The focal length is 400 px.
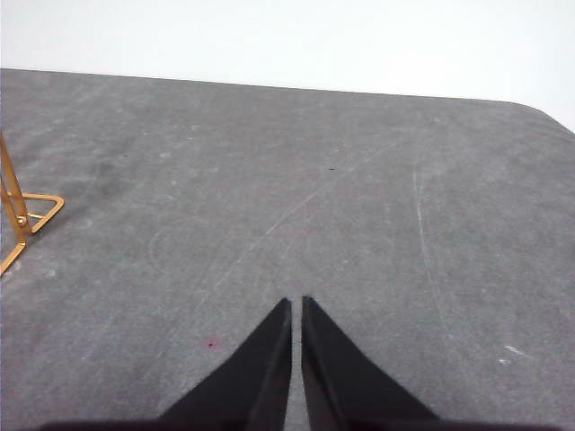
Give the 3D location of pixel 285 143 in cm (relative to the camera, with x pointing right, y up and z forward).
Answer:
(-1.2, 8.8, 50.2)

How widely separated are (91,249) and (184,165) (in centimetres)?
15.1

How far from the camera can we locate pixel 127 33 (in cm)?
64.5

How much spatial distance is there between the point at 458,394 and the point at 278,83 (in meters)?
0.573

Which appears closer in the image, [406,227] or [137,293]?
[137,293]

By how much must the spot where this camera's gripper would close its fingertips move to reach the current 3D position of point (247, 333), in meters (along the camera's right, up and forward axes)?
(-0.031, -0.047, 0.135)

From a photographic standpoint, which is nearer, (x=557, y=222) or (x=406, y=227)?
(x=406, y=227)

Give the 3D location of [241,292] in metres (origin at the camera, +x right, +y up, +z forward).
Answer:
(-0.038, -0.056, 0.288)

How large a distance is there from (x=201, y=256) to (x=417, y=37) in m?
0.532

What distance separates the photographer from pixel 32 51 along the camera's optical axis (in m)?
0.658

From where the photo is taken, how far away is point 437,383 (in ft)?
0.783

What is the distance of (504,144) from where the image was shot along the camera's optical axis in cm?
55.4

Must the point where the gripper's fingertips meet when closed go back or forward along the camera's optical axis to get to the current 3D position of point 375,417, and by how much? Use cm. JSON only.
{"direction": "back", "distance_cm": 5.7}

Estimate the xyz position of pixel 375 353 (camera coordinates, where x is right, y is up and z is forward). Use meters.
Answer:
(0.051, -0.087, 0.253)

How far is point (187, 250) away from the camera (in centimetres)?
32.0

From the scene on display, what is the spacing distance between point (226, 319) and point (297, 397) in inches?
2.75

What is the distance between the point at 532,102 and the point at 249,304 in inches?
26.39

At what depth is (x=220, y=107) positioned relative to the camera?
59.1cm

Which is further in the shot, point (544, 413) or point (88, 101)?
point (88, 101)

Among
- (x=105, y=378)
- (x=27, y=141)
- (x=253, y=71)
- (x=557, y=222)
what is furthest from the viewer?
(x=253, y=71)

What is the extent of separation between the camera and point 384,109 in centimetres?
63.5

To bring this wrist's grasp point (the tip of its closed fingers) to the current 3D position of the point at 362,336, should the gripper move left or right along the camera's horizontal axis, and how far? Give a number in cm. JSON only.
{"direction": "right", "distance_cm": 4.3}

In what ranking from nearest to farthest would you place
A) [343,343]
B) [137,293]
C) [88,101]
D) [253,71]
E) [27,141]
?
1. [343,343]
2. [137,293]
3. [27,141]
4. [88,101]
5. [253,71]

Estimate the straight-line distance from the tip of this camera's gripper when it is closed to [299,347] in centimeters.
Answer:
14.0

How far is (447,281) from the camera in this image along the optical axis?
314 mm

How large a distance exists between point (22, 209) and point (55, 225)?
1.23 inches

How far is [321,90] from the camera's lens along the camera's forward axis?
69.5 cm
